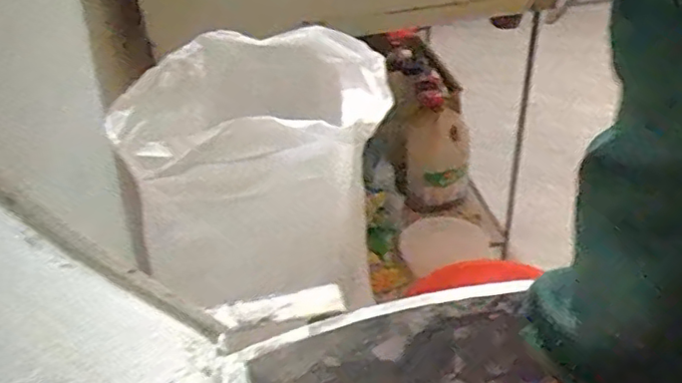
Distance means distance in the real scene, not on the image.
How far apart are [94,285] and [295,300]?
0.139 meters

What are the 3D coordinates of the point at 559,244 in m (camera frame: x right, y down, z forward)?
(0.489, 0.119, 1.368)

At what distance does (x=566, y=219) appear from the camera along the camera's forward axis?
1.371 meters

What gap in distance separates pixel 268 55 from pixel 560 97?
0.678m

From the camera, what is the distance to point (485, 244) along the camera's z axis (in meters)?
1.422

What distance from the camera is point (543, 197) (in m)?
1.352

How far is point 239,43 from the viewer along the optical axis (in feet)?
2.588

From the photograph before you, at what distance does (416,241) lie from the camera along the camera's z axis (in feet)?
4.436

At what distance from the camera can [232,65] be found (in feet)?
2.586

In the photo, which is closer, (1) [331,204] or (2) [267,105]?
(1) [331,204]

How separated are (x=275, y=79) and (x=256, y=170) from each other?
9.89 inches

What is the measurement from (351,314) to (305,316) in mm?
39

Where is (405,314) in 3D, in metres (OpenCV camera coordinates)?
(0.042, 0.079, 0.395)

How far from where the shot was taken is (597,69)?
120.7 centimetres

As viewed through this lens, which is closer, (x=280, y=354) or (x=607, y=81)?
(x=280, y=354)

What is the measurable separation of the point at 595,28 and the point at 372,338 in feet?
3.149

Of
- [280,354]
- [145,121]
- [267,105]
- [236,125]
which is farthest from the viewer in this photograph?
[267,105]

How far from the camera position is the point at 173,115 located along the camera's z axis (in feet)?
2.505

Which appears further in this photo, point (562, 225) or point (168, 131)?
point (562, 225)

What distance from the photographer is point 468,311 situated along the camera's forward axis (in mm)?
398

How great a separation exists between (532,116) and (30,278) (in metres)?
1.072

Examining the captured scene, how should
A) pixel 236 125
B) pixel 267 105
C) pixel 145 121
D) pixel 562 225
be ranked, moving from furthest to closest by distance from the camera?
pixel 562 225
pixel 267 105
pixel 145 121
pixel 236 125

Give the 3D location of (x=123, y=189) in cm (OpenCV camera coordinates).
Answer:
(-22.2, -0.3, 62.3)
